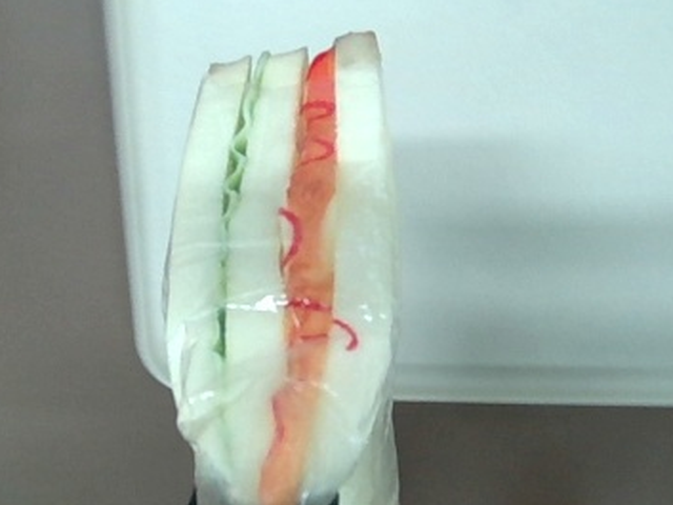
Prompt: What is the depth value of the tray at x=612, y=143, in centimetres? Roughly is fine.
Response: approximately 38 centimetres

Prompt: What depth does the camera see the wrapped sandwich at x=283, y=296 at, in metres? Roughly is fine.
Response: approximately 0.14 metres

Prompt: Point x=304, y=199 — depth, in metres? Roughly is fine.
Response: approximately 0.15 metres

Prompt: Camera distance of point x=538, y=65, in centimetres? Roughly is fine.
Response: approximately 38 centimetres

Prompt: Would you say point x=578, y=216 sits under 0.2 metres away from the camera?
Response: no

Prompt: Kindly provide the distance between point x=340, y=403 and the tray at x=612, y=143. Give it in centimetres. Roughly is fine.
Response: approximately 30 centimetres

